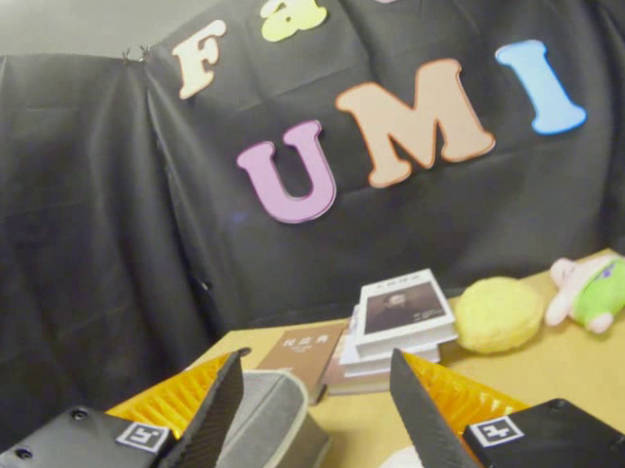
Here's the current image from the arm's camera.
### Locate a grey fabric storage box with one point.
<263, 453>

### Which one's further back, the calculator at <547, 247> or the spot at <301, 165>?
I can't find the calculator in this picture.

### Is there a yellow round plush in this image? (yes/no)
yes

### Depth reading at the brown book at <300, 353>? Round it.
The brown book at <300, 353> sits 61 centimetres from the camera.

